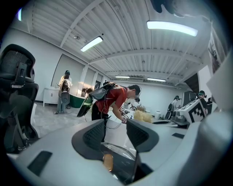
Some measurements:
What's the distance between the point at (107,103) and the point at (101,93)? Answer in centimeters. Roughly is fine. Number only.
16
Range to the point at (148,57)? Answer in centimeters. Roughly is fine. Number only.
194
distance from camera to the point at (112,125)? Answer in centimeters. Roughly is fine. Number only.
101
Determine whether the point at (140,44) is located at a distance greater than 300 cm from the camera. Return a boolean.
False
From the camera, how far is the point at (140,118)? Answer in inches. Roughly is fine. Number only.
5
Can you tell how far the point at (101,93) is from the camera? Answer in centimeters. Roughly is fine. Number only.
76
